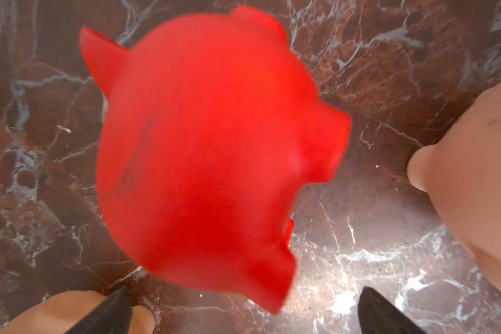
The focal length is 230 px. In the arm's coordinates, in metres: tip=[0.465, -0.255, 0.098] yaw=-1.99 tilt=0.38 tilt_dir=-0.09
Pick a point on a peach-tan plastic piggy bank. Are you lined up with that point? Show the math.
Peach-tan plastic piggy bank: pixel (494, 174)
Going straight down, the gripper lands at: (256, 229)
Gap right in the picture ≈ 0.101 m
Gap up in the picture ≈ 0.049 m
Picture right, in the arm's axes = (cos(yaw), sin(yaw)) = (cos(-1.99), sin(-1.99)) = (-0.407, -0.913)
Picture up, in the arm's axes = (-sin(yaw), cos(yaw)) = (0.913, -0.407)
Move = gap right × picture right + gap up × picture up = 0.101 × (-0.407, -0.913) + 0.049 × (0.913, -0.407) = (0.004, -0.112) m
Goal = tip + move = (0.465, -0.255) + (0.004, -0.112) = (0.469, -0.367) m
Length of the move = √(0.004² + (-0.112)²) = 0.112 m
Lined up (within 0.02 m)? 0.112 ≥ 0.02, so no
